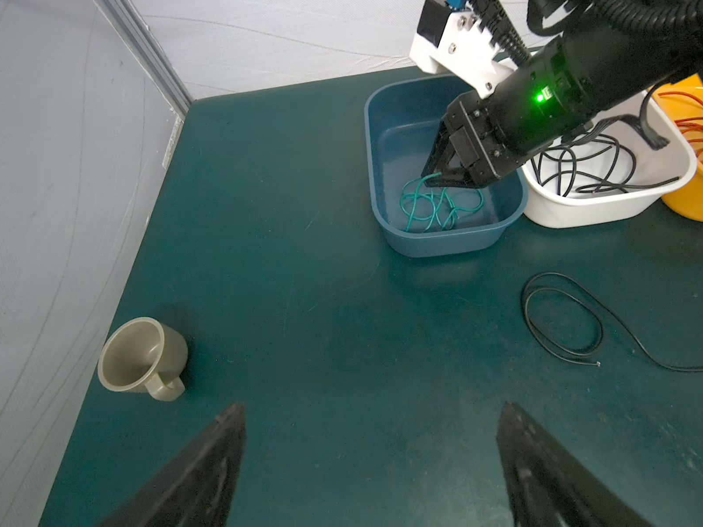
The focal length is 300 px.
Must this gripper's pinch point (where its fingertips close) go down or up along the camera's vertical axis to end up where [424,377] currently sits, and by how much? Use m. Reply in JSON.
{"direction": "down", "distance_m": 0.059}

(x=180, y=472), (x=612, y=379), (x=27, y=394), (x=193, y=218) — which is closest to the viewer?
(x=180, y=472)

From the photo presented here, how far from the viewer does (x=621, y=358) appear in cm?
26.9

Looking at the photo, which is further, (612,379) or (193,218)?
(193,218)

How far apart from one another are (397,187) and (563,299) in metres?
0.232

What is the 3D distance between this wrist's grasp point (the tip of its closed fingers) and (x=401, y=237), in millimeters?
220

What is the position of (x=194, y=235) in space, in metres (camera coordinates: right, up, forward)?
(-0.223, 0.038, 0.435)

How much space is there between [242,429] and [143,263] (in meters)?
0.421

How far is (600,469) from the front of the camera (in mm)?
239

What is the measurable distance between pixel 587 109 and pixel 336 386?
0.974 ft

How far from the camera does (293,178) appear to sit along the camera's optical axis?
45.1 centimetres

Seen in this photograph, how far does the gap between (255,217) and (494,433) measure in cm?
37.4

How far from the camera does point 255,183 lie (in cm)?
46.0

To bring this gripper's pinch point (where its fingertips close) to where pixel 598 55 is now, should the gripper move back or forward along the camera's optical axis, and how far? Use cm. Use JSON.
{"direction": "forward", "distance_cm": 5.8}

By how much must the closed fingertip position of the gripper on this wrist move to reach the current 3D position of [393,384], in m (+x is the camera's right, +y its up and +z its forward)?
(0.038, -0.066, 0.204)

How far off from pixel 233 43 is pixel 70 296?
0.445 m

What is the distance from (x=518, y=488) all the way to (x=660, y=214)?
1.348 feet

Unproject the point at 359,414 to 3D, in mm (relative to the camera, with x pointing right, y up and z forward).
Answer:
(8, -138, 294)

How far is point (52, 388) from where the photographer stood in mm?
357

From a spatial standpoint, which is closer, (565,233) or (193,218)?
(565,233)

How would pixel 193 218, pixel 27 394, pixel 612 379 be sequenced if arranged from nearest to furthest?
pixel 612 379, pixel 27 394, pixel 193 218

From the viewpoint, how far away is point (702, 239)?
300 mm

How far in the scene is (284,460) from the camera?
289 mm

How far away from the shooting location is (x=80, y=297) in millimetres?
394

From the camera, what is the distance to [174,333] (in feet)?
1.100

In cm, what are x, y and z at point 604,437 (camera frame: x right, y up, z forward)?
(22.1, -14.1, 24.8)

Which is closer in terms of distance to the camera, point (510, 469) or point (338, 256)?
point (510, 469)
